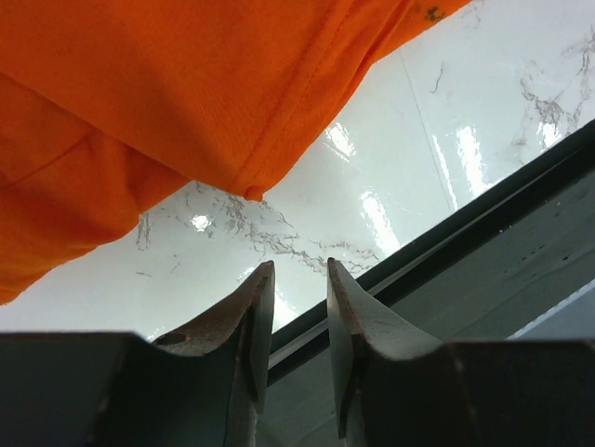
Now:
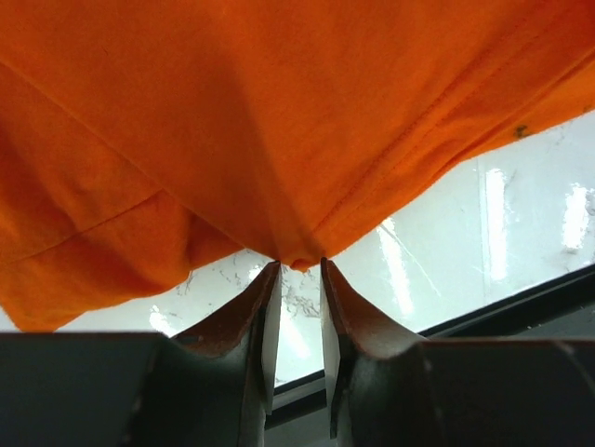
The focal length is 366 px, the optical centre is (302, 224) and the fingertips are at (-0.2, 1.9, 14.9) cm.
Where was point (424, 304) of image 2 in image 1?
[391, 221]
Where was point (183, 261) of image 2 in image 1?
[130, 202]
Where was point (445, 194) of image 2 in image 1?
[379, 97]
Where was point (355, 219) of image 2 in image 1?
[292, 130]
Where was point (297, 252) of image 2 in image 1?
[246, 177]
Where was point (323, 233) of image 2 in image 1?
[265, 151]
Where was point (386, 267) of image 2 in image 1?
[340, 187]
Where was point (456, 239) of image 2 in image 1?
[404, 146]
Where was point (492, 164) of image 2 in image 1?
[417, 56]
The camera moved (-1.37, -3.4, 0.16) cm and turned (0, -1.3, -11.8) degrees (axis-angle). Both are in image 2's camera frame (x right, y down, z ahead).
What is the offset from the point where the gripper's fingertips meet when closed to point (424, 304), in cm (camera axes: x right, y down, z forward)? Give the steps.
Same point in image 1: (391, 221)
Lens distortion: small
Without the rotation = (391, 221) rotated by (0, 1.3, 11.8) degrees = (399, 240)
Shift in y = 240 - 304 = -64 px
Pixels from centre = 240 - 224 = 16 px
Depth = (focal length * move down - pixels from centre * move ahead) / shift = (366 * (-3.4) - 16 * 0.16) / (-64) = (-1244.4 - 2.56) / (-64) = -1246.96 / (-64) = 19.5 cm
Right of the camera = (x - centre x) * depth / focal length = (424 - 302) * 19.5 / 366 = 6.5 cm
Down from the camera = (y - centre y) * depth / focal length = (304 - 224) * 19.5 / 366 = 4.3 cm
Offset = (right, down, depth) - fingertips = (6.5, 4.3, 19.5) - (-0.2, 1.9, 14.9) = (6.7, 2.4, 4.6) cm
Between the fingers? no
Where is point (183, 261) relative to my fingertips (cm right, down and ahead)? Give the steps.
Same point in image 1: (130, 202)
Lens distortion: small
Without the rotation = (130, 202) rotated by (0, 1.3, 11.8) degrees = (148, 169)
Shift in y = 169 - 261 = -92 px
Pixels from centre = 169 - 224 = -55 px
Depth = (focal length * move down - pixels from centre * move ahead) / shift = (366 * (-3.4) - (-55) * 0.16) / (-92) = (-1244.4 - (-8.8)) / (-92) = -1235.6 / (-92) = 13.4 cm
Right of the camera = (x - centre x) * depth / focal length = (183 - 302) * 13.4 / 366 = -4.4 cm
Down from the camera = (y - centre y) * depth / focal length = (261 - 224) * 13.4 / 366 = 1.4 cm
Offset = (right, down, depth) - fingertips = (-4.4, 1.4, 13.4) - (-0.2, 1.9, 14.9) = (-4.2, -0.5, -1.5) cm
Between the fingers? maybe
